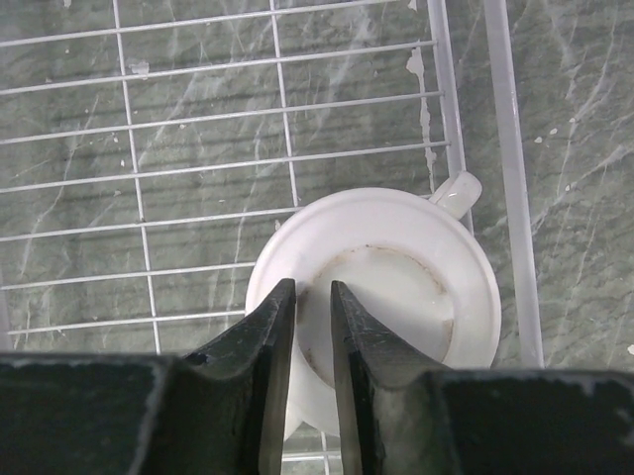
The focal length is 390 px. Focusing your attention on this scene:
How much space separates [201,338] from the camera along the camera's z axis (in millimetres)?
254

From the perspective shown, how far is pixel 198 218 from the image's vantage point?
252 mm

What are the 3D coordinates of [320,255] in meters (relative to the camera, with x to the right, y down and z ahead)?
(0.002, 0.006, 0.150)

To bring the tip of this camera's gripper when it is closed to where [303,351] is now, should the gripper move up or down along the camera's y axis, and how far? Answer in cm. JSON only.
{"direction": "down", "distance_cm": 2.4}

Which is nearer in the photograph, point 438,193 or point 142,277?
point 438,193

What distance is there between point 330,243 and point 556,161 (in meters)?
0.179

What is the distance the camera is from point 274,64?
0.248m

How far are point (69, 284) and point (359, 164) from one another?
0.680 ft

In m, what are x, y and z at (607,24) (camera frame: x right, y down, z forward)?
(0.181, -0.134, 0.239)

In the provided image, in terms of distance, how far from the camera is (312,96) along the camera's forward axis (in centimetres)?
24.7

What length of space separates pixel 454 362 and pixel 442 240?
4.8 cm

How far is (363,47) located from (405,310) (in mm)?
178

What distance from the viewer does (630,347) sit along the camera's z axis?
24.2cm

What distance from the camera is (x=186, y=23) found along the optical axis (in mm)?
251

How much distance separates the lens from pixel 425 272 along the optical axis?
14.9 centimetres

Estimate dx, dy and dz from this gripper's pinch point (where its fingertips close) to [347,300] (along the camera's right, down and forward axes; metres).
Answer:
(0.008, 0.000, -0.031)

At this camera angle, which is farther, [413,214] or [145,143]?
[145,143]

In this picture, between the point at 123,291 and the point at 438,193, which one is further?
the point at 123,291

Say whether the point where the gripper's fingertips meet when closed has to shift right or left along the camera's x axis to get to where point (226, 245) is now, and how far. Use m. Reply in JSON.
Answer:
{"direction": "left", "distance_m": 0.059}

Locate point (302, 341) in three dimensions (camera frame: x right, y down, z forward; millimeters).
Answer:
(-5, 39, 149)

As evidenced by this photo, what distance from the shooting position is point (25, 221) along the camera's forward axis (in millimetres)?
257

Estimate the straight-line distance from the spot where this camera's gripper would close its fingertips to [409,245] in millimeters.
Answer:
39

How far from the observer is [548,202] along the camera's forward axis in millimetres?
242

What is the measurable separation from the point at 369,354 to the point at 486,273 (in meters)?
0.095

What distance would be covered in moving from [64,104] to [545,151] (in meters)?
0.313
